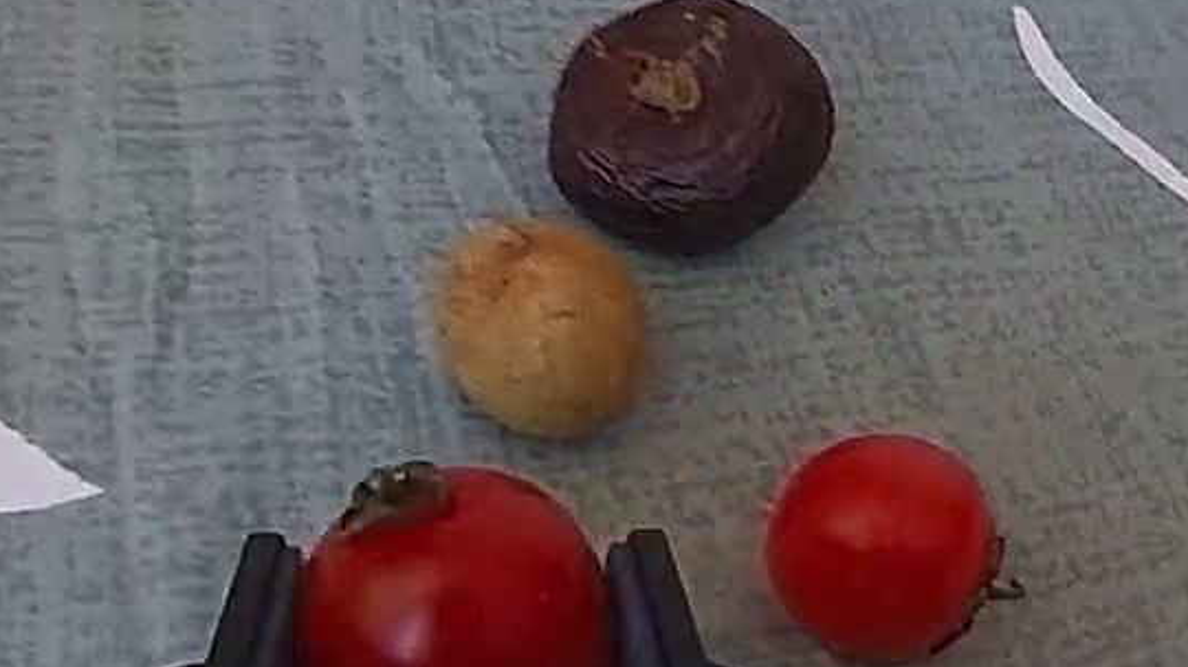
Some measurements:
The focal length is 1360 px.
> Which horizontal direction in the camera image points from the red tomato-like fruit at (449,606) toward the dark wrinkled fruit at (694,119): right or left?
right
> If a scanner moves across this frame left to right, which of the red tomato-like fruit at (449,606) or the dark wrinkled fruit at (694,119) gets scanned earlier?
the red tomato-like fruit
